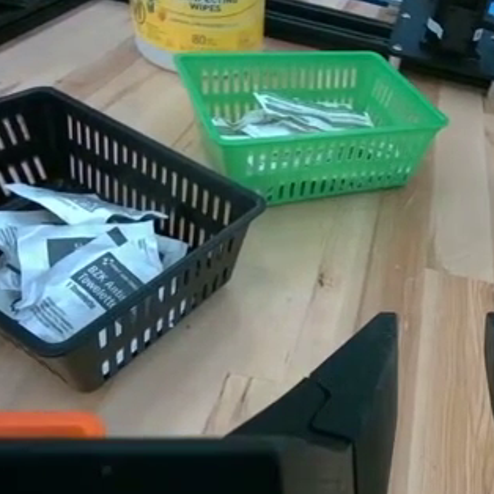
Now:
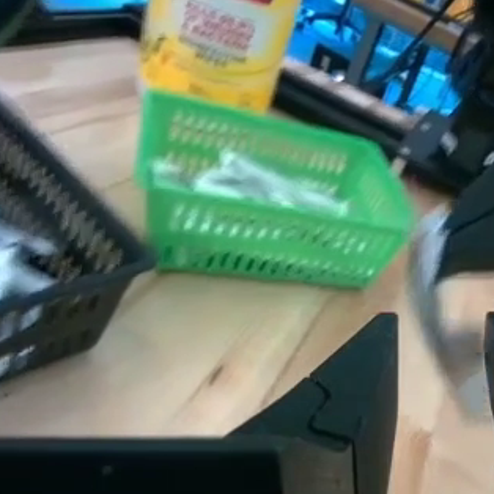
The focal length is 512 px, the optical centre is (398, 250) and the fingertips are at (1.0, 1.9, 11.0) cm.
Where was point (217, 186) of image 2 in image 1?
[267, 127]
